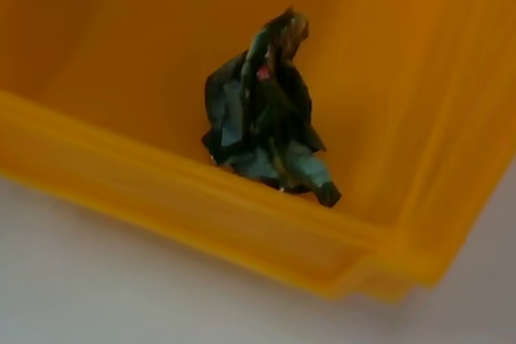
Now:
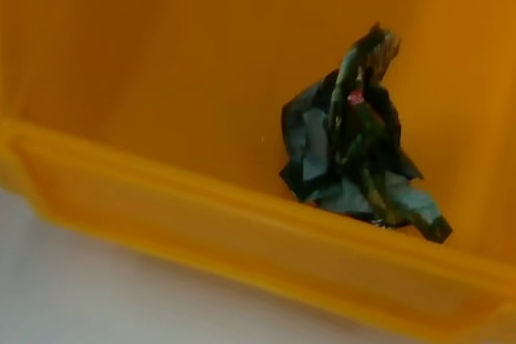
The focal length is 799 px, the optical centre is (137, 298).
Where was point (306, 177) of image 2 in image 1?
[223, 144]
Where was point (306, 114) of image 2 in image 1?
[226, 86]
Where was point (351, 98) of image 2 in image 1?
[259, 73]
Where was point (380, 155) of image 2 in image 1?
[291, 127]
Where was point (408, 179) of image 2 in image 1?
[312, 150]
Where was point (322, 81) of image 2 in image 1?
[240, 56]
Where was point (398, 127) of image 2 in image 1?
[309, 103]
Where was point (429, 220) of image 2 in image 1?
[319, 184]
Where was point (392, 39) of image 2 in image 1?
[298, 21]
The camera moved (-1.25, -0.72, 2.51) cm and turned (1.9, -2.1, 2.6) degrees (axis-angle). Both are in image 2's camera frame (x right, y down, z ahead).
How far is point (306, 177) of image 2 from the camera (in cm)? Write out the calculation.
In image 1: (223, 144)
Lens distortion: small
Without the rotation = (223, 144) rotated by (-1.9, 2.1, -2.6) degrees = (246, 166)
Disparity in x = 246 - 306 = -60 px
Pixels from centre = 246 - 137 = 109 px
Depth = (focal length * move right - pixels from centre * move ahead) / disparity = (799 * (-1.25) - 109 * 2.51) / (-60) = (-998.75 - 273.59) / (-60) = -1272.34 / (-60) = 21.2 cm
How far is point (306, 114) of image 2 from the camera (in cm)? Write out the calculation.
In image 1: (226, 86)
Lens distortion: small
Without the rotation = (226, 86) rotated by (-1.9, 2.1, -2.6) degrees = (246, 109)
Disparity in x = 246 - 306 = -60 px
Pixels from centre = 246 - 137 = 109 px
Depth = (focal length * move right - pixels from centre * move ahead) / disparity = (799 * (-1.25) - 109 * 2.51) / (-60) = (-998.75 - 273.59) / (-60) = -1272.34 / (-60) = 21.2 cm
